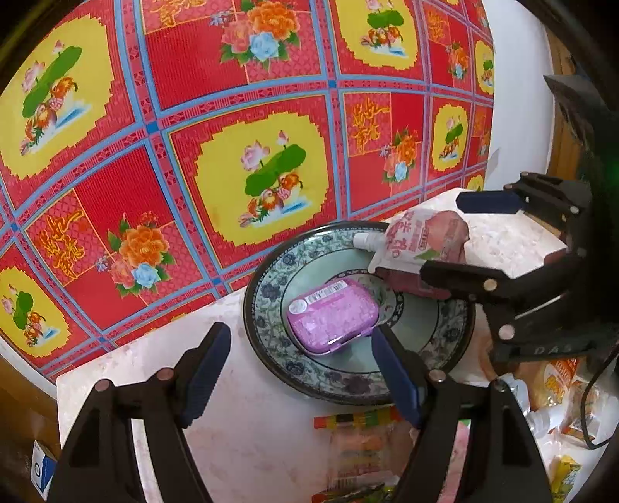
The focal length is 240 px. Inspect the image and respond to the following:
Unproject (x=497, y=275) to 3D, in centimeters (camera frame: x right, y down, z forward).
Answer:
(9.5, 0.6, 8.4)

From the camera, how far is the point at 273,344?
15.1 cm

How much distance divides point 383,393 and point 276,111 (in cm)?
20.4

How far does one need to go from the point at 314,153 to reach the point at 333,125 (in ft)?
0.10

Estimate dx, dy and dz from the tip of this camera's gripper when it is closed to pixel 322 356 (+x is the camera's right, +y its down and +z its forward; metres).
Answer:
(0.015, 0.025, 0.014)

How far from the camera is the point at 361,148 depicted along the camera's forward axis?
0.692ft

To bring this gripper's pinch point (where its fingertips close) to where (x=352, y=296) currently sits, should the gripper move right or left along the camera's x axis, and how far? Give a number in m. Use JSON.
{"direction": "right", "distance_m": 0.036}

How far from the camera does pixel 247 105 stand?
5.57 inches

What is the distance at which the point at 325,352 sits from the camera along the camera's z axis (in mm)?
138

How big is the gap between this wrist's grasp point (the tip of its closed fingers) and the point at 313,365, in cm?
3.2

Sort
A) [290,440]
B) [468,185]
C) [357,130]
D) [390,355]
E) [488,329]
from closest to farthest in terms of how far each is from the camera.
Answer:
[390,355] < [290,440] < [488,329] < [357,130] < [468,185]

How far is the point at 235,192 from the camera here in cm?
17.8

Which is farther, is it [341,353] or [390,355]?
[341,353]

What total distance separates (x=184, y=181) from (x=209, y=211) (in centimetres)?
3.3

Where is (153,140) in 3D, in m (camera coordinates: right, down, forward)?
(-0.100, -0.084, 0.122)

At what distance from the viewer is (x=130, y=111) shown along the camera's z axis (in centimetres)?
10.2

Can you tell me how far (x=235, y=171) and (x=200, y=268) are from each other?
90 millimetres

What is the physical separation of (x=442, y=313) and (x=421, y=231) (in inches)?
2.54

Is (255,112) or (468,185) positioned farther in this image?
(468,185)

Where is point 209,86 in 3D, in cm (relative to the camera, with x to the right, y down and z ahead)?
(-6.2, -12.1, 12.0)

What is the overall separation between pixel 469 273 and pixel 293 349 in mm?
117

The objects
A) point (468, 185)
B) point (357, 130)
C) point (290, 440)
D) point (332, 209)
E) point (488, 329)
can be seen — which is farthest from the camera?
point (468, 185)

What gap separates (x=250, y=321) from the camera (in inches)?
6.30

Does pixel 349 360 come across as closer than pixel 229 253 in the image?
Yes

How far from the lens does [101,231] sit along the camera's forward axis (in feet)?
0.44

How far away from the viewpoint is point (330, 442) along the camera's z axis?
10.5 cm

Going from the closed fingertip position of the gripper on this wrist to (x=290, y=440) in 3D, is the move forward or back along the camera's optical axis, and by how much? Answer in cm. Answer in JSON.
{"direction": "back", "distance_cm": 2.2}
